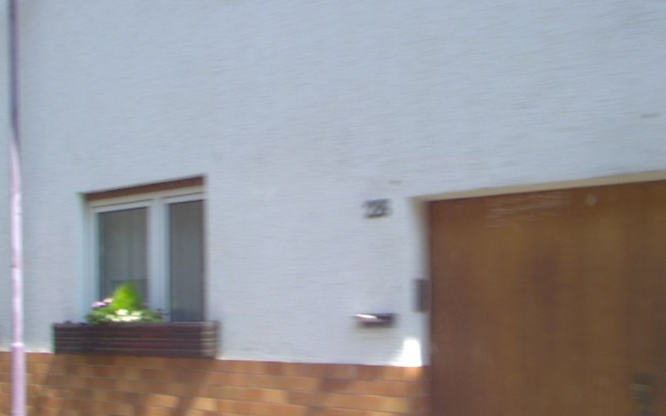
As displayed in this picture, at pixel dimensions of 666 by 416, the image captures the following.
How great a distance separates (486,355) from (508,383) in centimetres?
23

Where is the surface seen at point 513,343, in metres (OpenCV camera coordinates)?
(1.16, 0.84, 4.41)

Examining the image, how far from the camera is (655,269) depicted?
4.08m

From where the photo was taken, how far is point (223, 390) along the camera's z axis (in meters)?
5.26

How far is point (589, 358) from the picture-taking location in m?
4.17

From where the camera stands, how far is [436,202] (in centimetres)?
481

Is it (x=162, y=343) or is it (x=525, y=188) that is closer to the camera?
(x=525, y=188)

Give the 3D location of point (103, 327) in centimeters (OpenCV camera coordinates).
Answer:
(-193, 97, 581)

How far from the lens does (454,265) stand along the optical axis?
4.69 m

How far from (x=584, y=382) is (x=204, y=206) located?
3.44 metres

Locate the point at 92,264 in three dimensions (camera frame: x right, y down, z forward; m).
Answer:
(-2.23, 0.51, 6.43)

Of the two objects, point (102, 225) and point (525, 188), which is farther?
point (102, 225)

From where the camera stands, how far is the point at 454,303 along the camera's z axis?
4.67 m

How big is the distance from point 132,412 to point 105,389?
37 centimetres

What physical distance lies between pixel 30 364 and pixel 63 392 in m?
0.56

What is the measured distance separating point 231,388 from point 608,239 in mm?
2873

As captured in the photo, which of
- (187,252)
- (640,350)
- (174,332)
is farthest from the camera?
(187,252)

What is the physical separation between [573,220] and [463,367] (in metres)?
1.14

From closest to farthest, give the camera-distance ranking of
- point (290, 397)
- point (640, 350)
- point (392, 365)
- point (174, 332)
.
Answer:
point (640, 350) < point (392, 365) < point (290, 397) < point (174, 332)

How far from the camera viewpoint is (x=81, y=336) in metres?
5.96

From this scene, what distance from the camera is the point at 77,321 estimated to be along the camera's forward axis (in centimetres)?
630

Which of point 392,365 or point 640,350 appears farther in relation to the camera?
point 392,365

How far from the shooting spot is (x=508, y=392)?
4392mm
